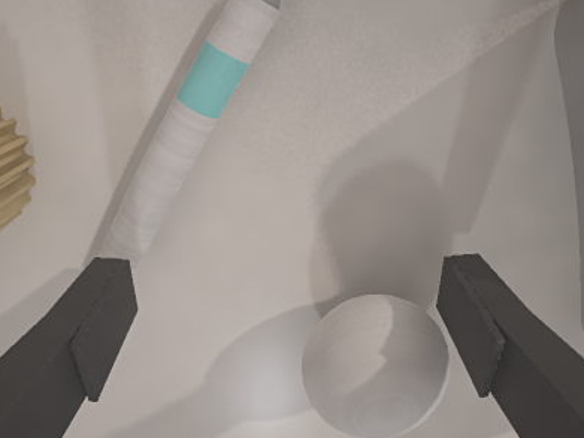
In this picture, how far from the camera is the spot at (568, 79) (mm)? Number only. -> 105
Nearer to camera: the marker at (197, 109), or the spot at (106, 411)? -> marker at (197, 109)
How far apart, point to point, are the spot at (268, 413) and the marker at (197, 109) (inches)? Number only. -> 4.3
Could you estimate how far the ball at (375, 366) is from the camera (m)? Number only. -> 0.103
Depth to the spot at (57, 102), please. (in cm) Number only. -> 11.4
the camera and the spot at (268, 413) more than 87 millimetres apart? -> Yes.
